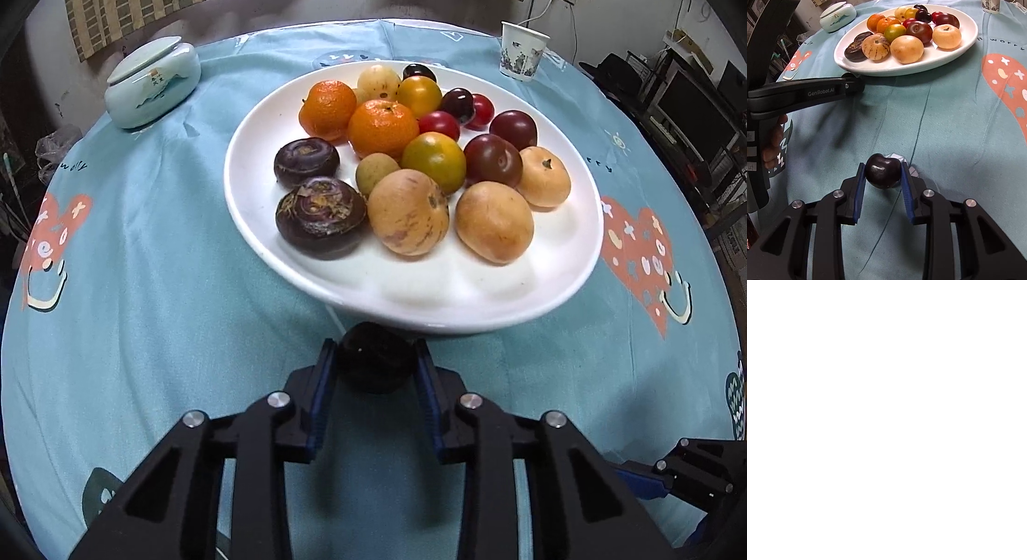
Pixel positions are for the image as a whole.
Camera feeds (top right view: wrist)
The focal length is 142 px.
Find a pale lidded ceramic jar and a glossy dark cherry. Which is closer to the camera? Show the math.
Pale lidded ceramic jar: pixel (837, 18), depth ≈ 33.6 cm
Glossy dark cherry: pixel (882, 172), depth ≈ 11.0 cm
Compare the depths: 11.0 < 33.6
Closer: glossy dark cherry
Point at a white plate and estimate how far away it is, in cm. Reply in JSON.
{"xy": [897, 72], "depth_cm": 14.6}
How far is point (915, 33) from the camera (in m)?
0.164
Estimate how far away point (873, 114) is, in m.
0.171
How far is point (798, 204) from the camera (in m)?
0.062
